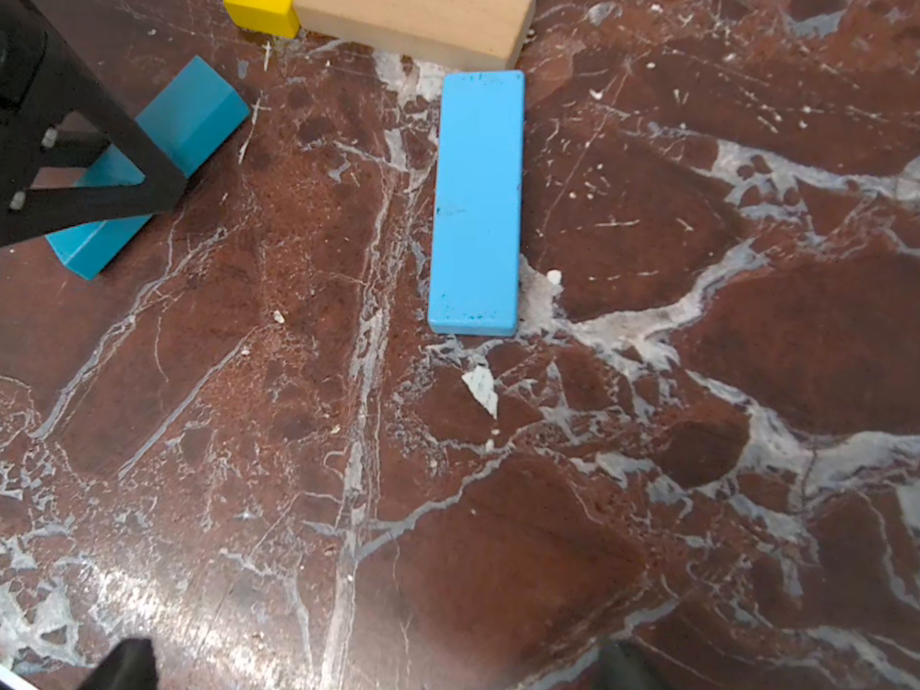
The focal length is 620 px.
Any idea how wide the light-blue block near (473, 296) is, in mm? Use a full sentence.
Edge to edge, the light-blue block near (473, 296) spans 28 mm.
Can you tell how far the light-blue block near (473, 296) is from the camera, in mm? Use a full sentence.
The camera is separated from the light-blue block near (473, 296) by 205 mm.
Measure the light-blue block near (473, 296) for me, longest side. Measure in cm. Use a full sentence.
The object referred to as the light-blue block near (473, 296) is roughly 8.9 cm long.
